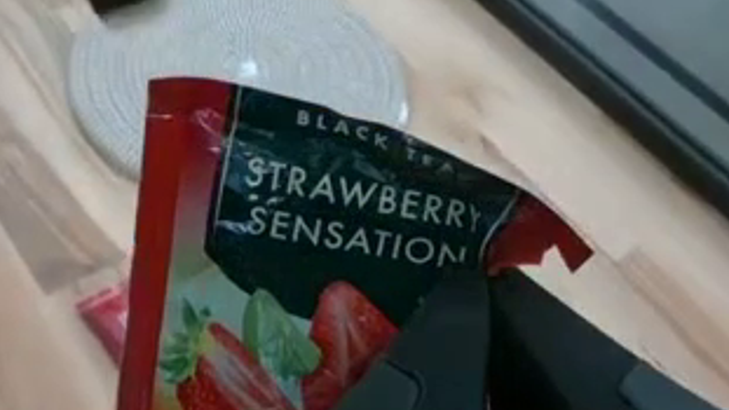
Compute the depth of the red strawberry tea sachet near column 287, row 277 in camera coordinates. No need to be exact. approx. 0.10 m
Tell me how far into the scene the spot at column 437, row 139 sits, measured from the camera. No need to be exact. approx. 0.46 m
Please tell me the depth of the spot at column 577, row 148 as seen from the camera. No need to be exact. approx. 0.48 m
Tell me if the round white disc near column 247, row 64 is nearer to the camera than 0.21 m. nope
